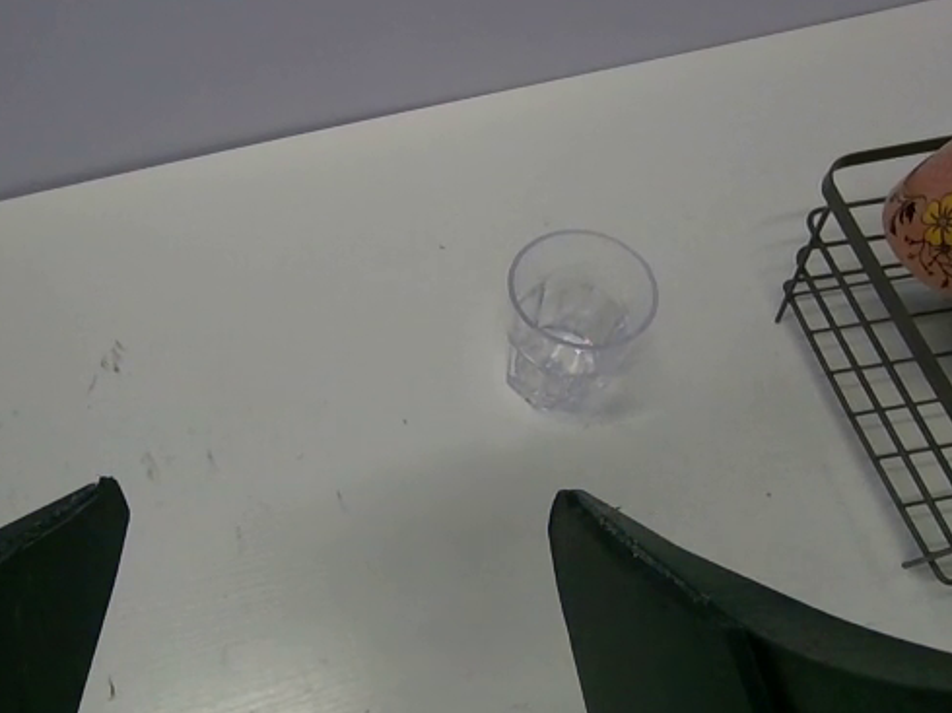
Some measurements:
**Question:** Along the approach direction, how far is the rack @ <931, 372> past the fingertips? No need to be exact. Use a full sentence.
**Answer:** The forward offset of the rack @ <931, 372> from the gripper's fingertips along the gripper's axis is 7 in.

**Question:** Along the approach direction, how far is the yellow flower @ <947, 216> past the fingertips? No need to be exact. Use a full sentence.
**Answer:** The forward offset of the yellow flower @ <947, 216> from the gripper's fingertips along the gripper's axis is 10 in.

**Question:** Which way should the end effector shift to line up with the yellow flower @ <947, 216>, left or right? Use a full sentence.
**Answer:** Relative to the end effector, the yellow flower @ <947, 216> falls on the right.

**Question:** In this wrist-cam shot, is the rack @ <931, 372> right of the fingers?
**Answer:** yep

